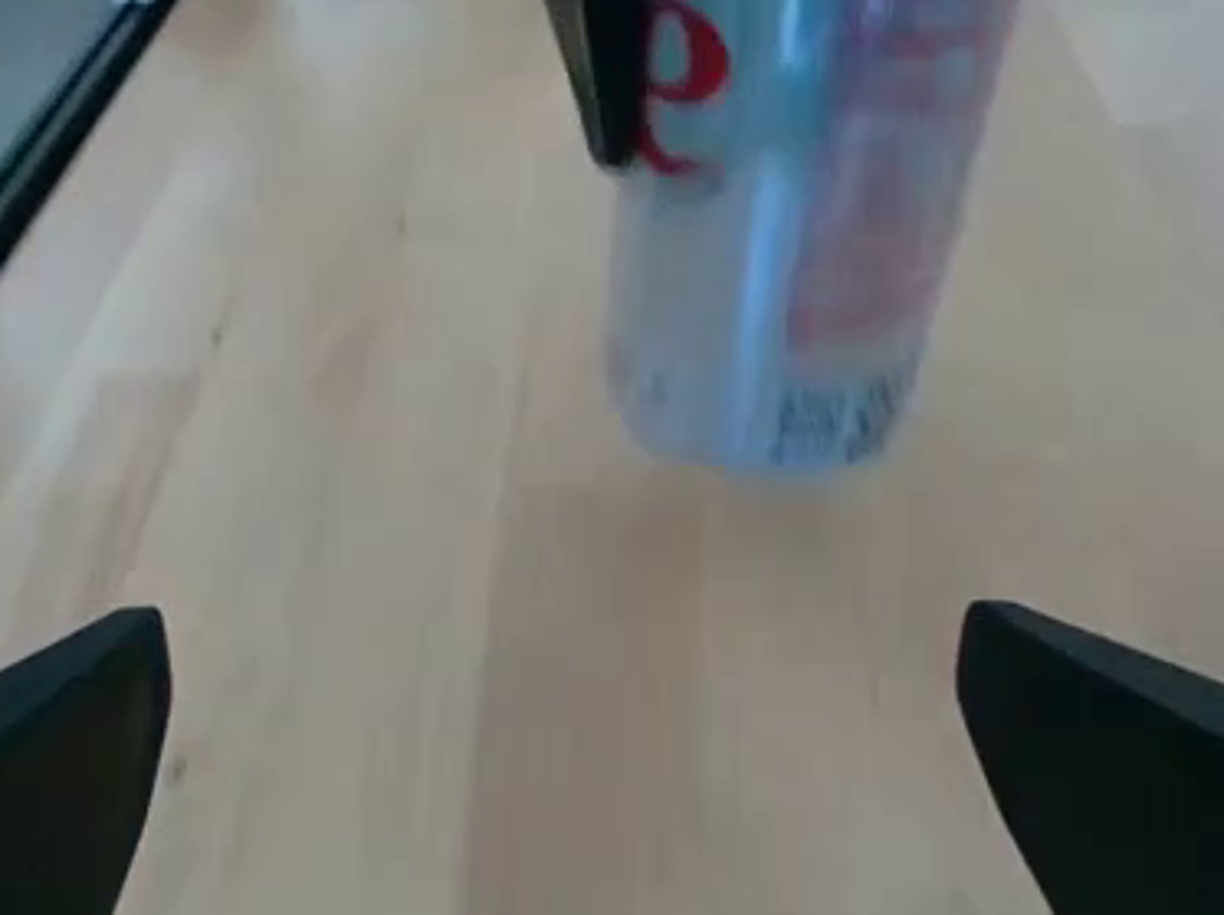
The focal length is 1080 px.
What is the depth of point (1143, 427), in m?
0.263
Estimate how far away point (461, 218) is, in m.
0.360
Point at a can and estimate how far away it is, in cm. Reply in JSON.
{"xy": [808, 152], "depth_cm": 17.8}
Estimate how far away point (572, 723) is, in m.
0.228
